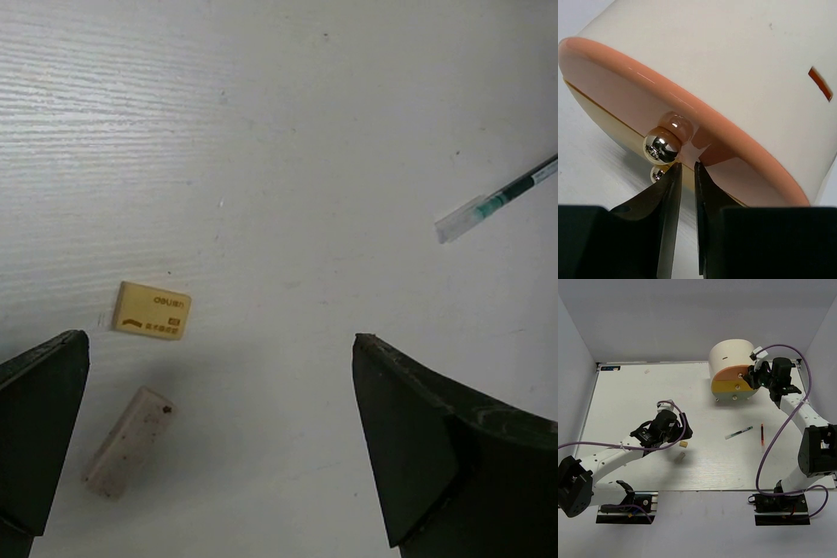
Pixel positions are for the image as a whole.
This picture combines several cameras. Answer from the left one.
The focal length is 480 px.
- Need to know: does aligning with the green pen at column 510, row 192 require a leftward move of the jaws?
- no
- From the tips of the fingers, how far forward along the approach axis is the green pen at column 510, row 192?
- I'd say 17.0cm.
